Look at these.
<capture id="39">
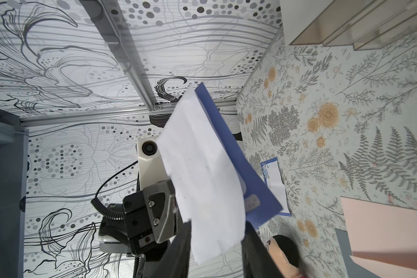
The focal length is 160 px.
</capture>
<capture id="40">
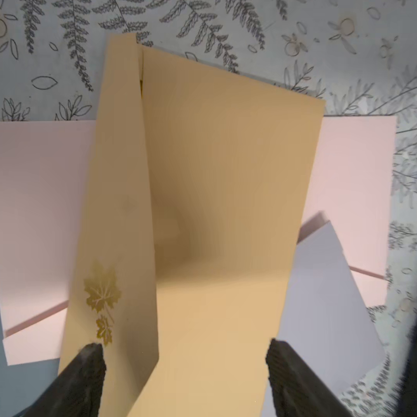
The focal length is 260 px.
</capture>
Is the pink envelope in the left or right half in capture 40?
left

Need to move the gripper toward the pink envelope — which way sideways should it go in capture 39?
right

